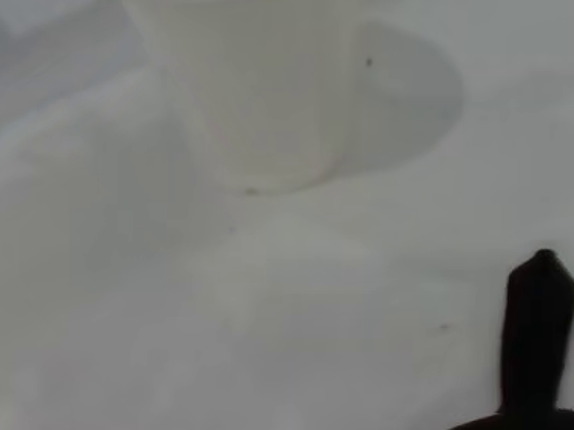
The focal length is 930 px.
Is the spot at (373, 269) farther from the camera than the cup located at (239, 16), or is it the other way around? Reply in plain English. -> In this photo, of the spot at (373, 269) and the cup located at (239, 16), the more distant one is the spot at (373, 269).
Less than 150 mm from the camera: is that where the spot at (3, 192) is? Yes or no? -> No
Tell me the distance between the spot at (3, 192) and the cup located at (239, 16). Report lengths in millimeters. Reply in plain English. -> As the crow flies, the spot at (3, 192) to the cup located at (239, 16) is 137 mm.
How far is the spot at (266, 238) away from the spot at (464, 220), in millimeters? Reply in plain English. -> The vector from the spot at (266, 238) to the spot at (464, 220) has a length of 67 mm.
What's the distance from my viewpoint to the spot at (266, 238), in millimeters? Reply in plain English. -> In this image, the depth of the spot at (266, 238) is roughly 319 mm.
